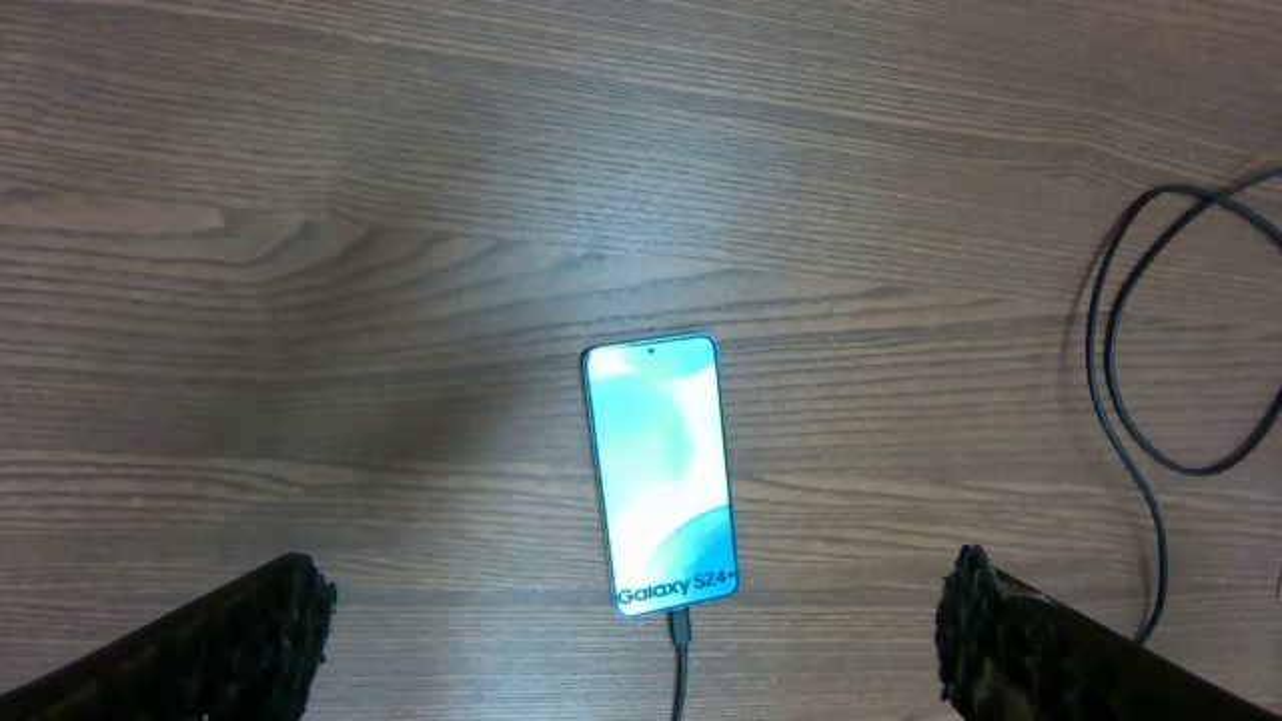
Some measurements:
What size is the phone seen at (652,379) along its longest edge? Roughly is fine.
158 millimeters
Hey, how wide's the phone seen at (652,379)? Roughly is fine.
75 millimeters
